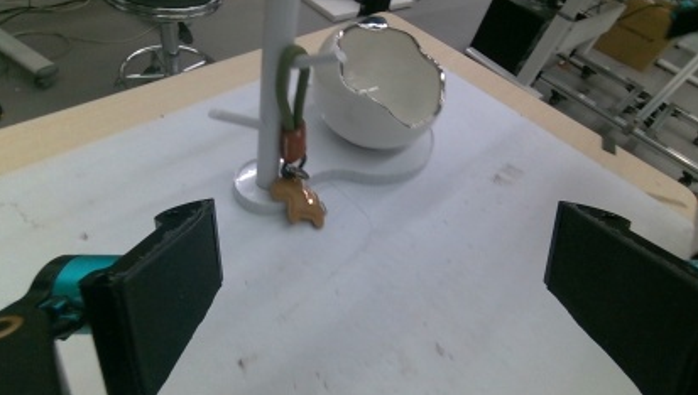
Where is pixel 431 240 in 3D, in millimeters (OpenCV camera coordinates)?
(78, 41, 348)

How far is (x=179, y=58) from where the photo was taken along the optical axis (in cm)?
127.3

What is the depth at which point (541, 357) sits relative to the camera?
29.5 cm

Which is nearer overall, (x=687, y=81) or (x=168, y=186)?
(x=168, y=186)

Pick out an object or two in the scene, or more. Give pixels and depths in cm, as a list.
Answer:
- post [272,88]: 25.0 cm
- keychain [293,139]: 28.4 cm

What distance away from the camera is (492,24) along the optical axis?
1939 millimetres

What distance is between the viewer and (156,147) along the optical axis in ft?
1.144

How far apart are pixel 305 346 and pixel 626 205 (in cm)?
43.0

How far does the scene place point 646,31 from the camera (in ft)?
7.440

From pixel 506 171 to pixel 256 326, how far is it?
0.335 meters

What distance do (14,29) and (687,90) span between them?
3.636 m

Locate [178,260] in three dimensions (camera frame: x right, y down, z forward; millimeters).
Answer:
(-33, 12, 70)

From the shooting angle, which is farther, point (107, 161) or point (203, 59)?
point (203, 59)

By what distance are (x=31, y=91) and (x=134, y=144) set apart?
1.302 m

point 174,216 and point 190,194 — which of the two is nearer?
point 174,216

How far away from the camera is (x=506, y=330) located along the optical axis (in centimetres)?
30.4

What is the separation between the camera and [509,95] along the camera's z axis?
59.4 cm

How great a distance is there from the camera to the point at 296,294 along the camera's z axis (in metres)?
0.285
